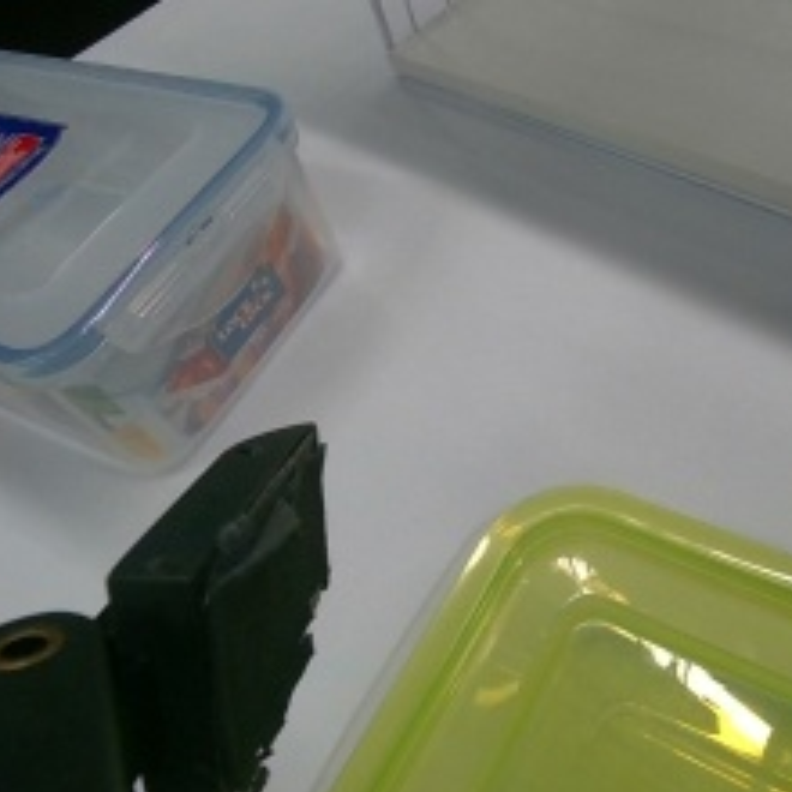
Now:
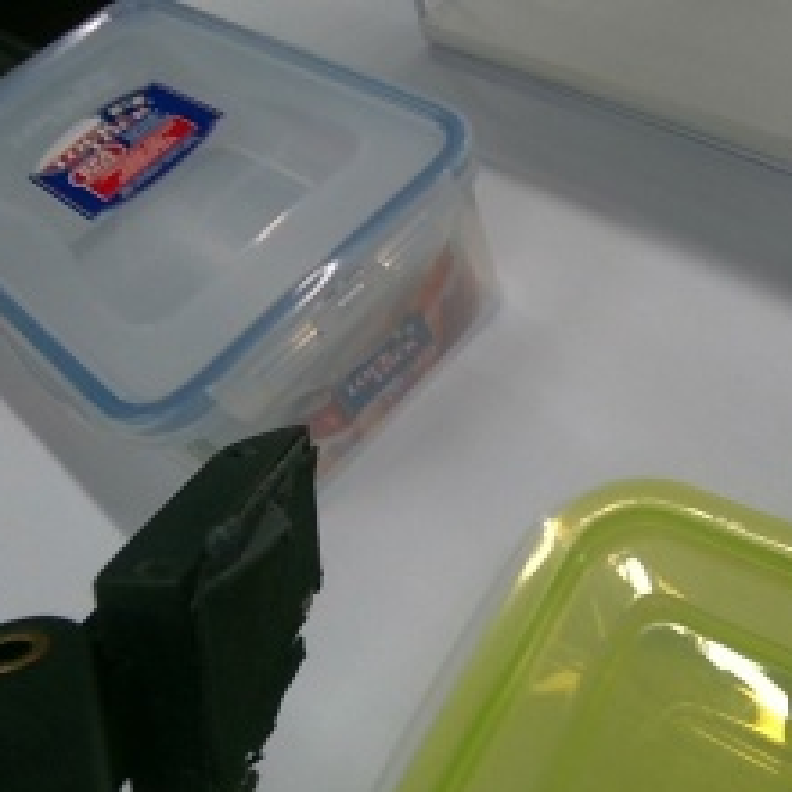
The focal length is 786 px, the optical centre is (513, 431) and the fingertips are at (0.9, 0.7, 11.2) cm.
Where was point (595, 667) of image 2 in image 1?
[536, 667]
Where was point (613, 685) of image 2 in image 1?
[555, 685]
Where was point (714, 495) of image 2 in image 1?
[649, 502]
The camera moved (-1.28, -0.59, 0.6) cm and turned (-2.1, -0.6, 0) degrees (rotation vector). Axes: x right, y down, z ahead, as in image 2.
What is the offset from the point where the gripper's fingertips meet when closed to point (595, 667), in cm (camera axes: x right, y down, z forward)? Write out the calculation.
In image 1: (536, 667)
Lens distortion: small
Corrected for the turn = (536, 667) rotated by (2.1, 0.6, 0) degrees = (544, 636)
Disparity in x = 544 − 595 = -51 px
Pixels from centre = 544 − 513 = 31 px
Depth = (focal length × move right − pixels from centre × move ahead) / disparity = (786 × (-1.28) − 31 × 0.6) / (-51) = (-1006.08 − 18.6) / (-51) = -1024.68 / (-51) = 20.1 cm
Right of the camera = (x − centre x) × depth / focal length = (595 − 513) × 20.1 / 786 = 2.1 cm
Down from the camera = (y − centre y) × depth / focal length = (667 − 431) × 20.1 / 786 = 6.0 cm
Offset = (right, down, depth) − fingertips = (2.1, 6.0, 20.1) − (0.9, 0.7, 11.2) = (1.2, 5.3, 8.9) cm
Between the fingers? no
